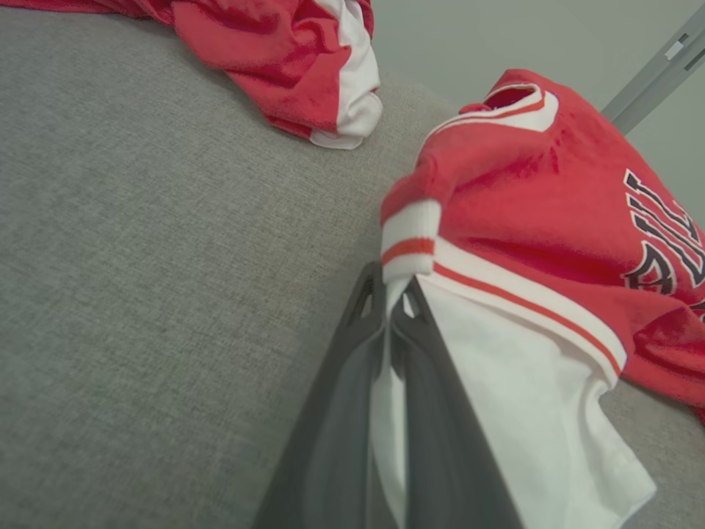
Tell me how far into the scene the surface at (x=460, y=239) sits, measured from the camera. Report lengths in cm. 14.7
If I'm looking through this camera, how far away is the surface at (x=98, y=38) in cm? 17.4
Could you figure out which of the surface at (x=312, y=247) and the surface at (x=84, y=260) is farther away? surface at (x=312, y=247)
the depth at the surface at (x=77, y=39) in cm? 16.9
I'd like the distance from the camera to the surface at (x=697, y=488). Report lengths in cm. 14.3
